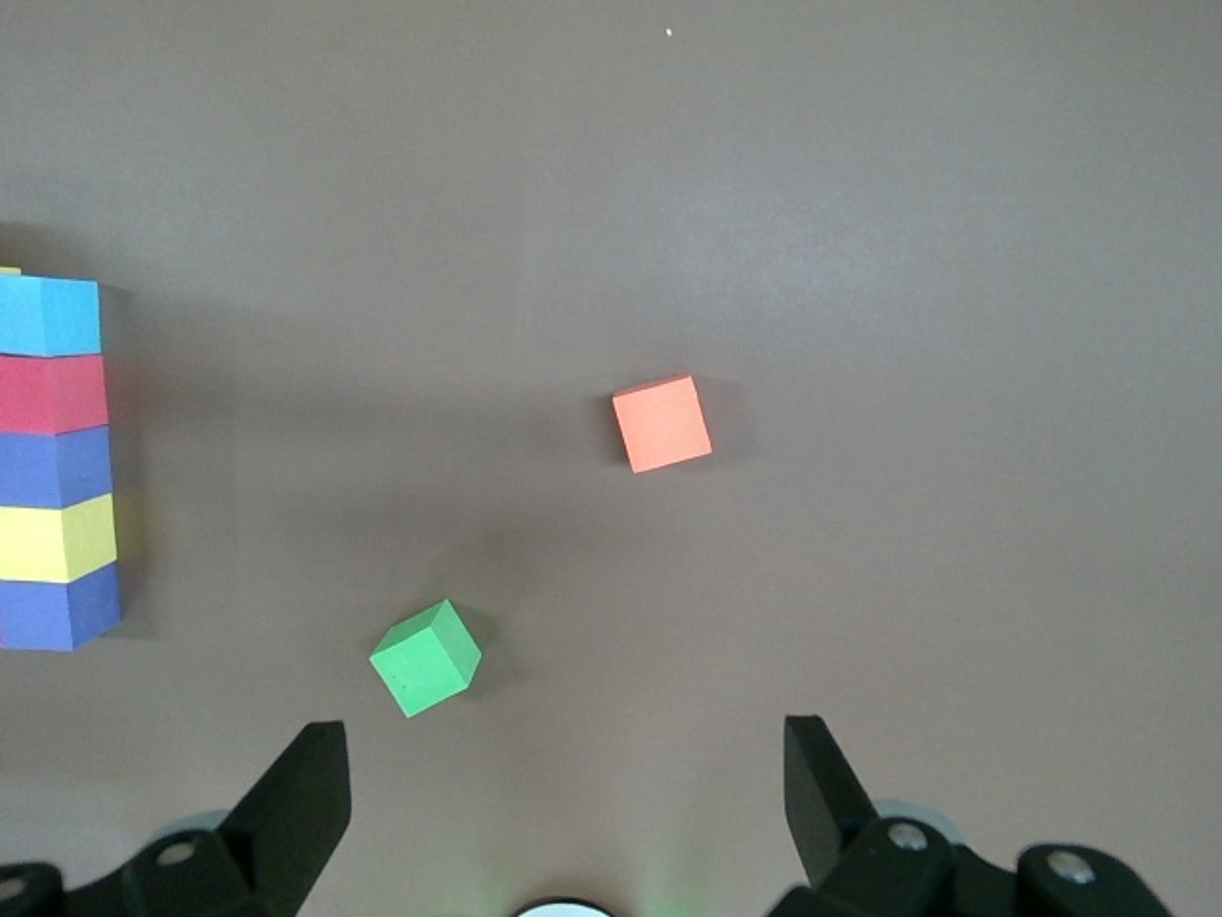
What's the orange cube at (659, 411)'s width?
6.0 centimetres
Is the width of the green cube at (426, 658) above 10 centimetres? Write 1 for yes and 0 for no.
0
Estimate the distance that separates the orange cube at (659, 411) and the green cube at (426, 658).
27.4 centimetres
